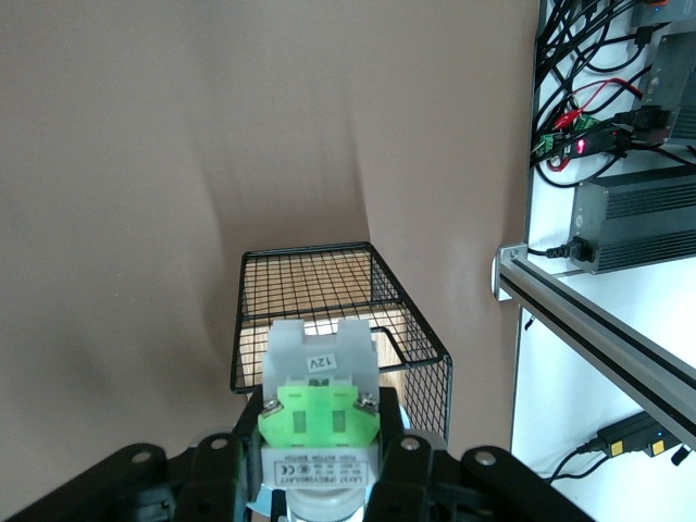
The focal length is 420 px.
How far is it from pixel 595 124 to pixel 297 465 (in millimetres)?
543

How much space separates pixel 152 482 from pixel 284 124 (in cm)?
41.1

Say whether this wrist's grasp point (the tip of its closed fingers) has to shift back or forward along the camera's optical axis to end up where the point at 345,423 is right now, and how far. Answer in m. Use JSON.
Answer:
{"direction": "back", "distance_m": 0.036}

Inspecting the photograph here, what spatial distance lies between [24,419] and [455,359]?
58.1 cm

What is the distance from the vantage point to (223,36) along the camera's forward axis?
0.416m

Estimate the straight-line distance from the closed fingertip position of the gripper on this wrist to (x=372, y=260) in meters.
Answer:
0.344

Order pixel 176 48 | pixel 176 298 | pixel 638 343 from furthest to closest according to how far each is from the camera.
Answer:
pixel 176 298 > pixel 176 48 > pixel 638 343

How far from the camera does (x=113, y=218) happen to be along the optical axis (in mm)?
461

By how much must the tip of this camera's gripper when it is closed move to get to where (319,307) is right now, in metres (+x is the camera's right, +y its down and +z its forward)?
(-0.020, -0.023, 0.231)

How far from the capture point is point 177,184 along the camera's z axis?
0.461m

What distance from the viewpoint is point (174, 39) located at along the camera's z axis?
40.9 centimetres

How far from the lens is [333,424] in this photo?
0.128 metres

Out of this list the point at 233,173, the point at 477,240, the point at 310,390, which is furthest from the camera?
the point at 477,240

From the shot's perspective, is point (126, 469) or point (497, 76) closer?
point (126, 469)

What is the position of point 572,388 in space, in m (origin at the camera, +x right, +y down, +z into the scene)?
(0.375, 0.209, 0.709)

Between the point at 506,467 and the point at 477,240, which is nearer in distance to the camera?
the point at 506,467

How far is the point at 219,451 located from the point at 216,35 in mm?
422

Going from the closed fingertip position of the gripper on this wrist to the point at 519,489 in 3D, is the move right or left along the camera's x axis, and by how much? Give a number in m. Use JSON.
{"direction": "right", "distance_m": 0.049}

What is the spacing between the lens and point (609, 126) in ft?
1.665

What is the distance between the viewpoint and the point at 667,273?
65.3 centimetres

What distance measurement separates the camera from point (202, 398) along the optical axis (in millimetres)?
569

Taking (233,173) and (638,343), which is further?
(233,173)

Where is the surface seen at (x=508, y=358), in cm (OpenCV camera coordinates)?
(24.3, 14.3, 65.0)

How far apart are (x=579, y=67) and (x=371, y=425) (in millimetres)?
535

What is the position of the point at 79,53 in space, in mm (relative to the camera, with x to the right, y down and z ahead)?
(-259, -202, 399)

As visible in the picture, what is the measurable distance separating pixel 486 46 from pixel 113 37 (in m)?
0.387

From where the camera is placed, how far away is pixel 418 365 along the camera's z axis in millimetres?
304
